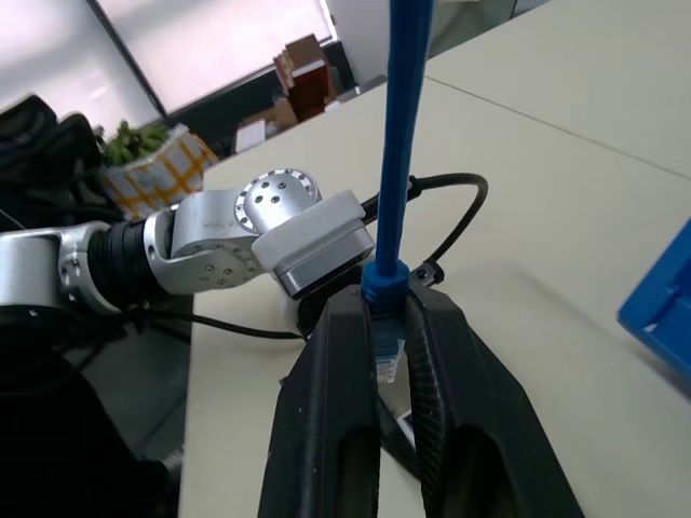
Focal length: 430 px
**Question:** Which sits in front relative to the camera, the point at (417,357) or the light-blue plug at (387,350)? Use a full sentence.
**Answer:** The nearer to the camera, of the point at (417,357) and the light-blue plug at (387,350), is the point at (417,357).

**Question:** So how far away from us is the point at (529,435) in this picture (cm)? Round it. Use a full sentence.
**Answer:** Judging by eye, the point at (529,435) is 6 cm from the camera.

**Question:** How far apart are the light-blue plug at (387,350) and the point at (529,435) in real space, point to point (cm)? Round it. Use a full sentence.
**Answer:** Between the light-blue plug at (387,350) and the point at (529,435), the distance is 4 cm.

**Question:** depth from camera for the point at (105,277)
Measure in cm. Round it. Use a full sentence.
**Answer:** From the viewpoint of this photo, the point at (105,277) is 28 cm away.

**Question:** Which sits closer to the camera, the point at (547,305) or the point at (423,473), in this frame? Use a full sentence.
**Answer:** Between the point at (547,305) and the point at (423,473), the one closer to the camera is the point at (423,473).

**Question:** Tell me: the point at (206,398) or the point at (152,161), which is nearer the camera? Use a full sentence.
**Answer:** In the depth comparison of the point at (206,398) and the point at (152,161), the closer one is the point at (206,398).

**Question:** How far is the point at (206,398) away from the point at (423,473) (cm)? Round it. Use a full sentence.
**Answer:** The point at (206,398) and the point at (423,473) sit about 30 cm from each other.

